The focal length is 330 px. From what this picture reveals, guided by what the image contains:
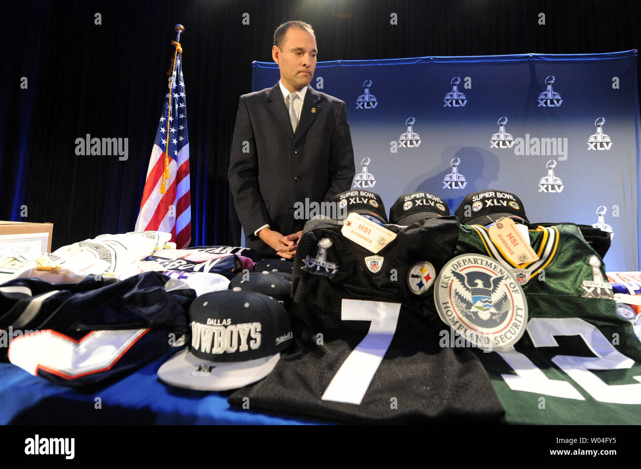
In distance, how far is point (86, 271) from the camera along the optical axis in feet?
3.81

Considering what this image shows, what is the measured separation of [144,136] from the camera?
3.81 metres

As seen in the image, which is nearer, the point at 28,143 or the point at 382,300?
the point at 382,300

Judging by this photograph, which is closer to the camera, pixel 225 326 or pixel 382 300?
pixel 225 326

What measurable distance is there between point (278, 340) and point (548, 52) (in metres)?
4.05

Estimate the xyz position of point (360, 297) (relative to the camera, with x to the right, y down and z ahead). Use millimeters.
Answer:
(101, 160, 854)

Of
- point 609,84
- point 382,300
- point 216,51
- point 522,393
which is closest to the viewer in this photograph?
point 522,393

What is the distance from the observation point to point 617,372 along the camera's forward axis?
0.67 metres

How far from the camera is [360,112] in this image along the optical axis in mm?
3270

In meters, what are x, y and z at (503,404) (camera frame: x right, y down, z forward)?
(0.31, 0.28, 0.56)

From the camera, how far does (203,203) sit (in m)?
3.76

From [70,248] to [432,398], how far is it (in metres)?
1.41

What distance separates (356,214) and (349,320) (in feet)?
0.89

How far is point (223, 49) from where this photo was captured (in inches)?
146

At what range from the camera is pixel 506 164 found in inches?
119

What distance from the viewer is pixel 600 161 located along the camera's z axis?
9.75 ft

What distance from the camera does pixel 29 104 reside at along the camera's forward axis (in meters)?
3.83

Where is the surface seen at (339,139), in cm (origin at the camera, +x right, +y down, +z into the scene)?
(10, -51, 179)

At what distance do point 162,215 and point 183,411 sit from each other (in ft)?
9.24

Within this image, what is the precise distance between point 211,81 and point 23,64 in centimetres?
219

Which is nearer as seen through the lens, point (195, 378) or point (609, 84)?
point (195, 378)

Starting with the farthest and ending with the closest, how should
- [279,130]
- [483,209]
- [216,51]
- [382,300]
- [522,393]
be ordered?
[216,51] > [279,130] > [483,209] > [382,300] > [522,393]

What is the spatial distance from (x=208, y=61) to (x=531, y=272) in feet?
13.1
